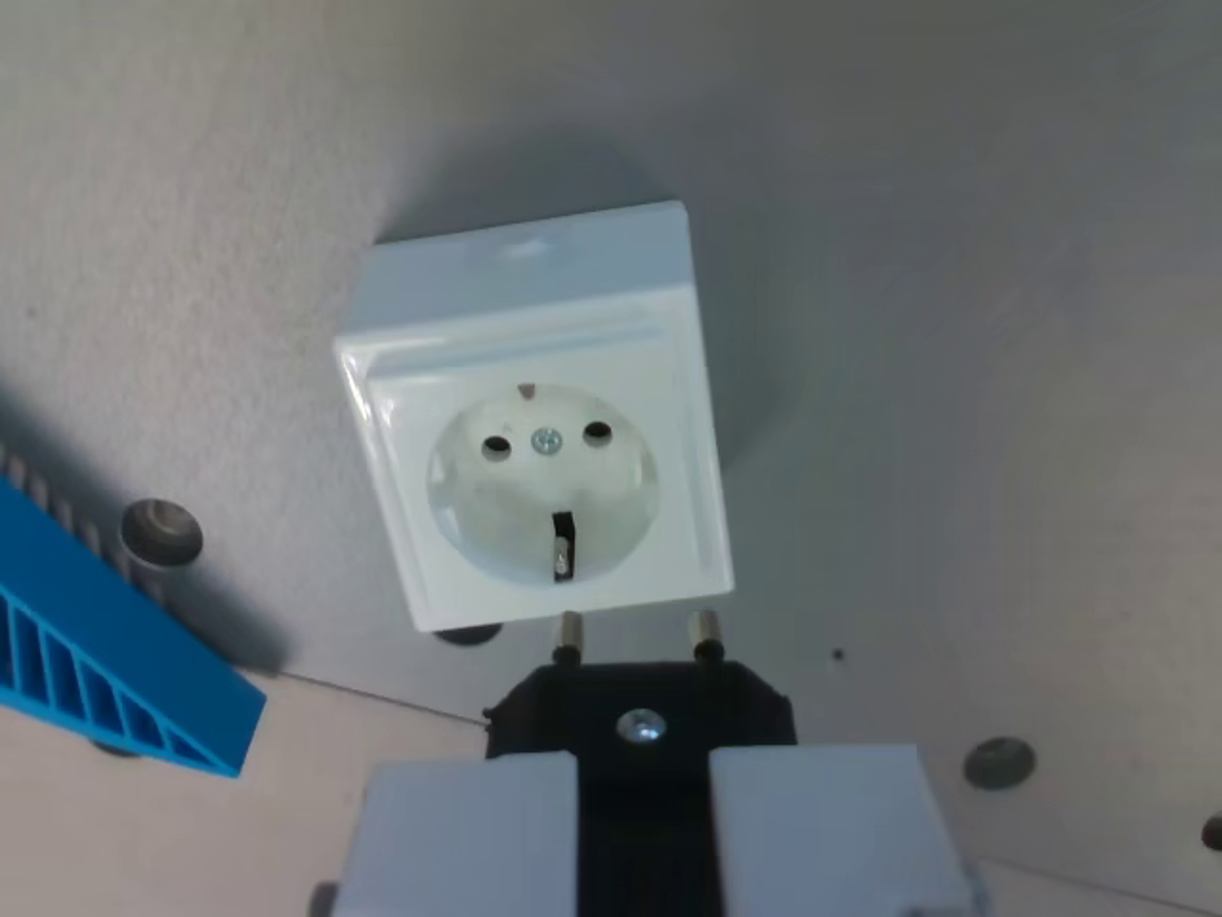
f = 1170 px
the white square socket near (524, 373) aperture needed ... 2.3 inches
